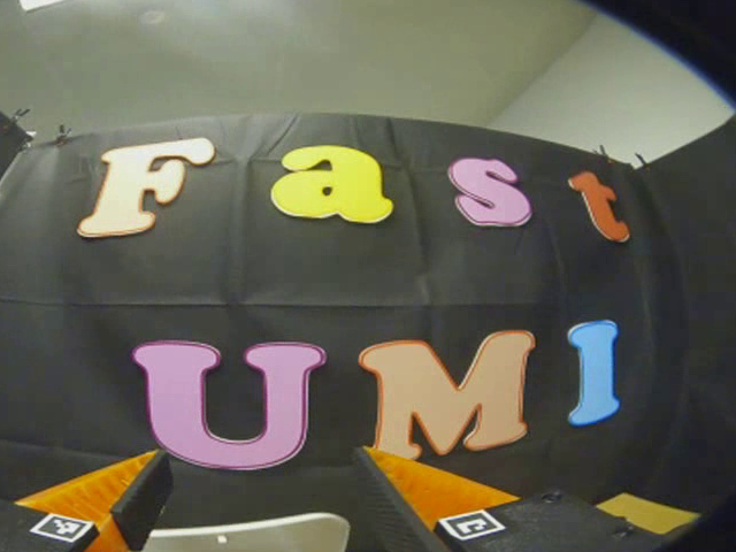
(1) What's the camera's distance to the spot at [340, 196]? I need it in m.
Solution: 0.67 m
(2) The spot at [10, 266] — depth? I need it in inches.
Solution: 19 in
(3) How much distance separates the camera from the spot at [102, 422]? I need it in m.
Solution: 0.46 m
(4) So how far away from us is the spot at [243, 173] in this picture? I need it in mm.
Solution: 654 mm
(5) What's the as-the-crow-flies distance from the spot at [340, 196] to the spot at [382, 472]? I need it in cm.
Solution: 61 cm
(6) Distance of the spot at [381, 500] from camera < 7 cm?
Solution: no
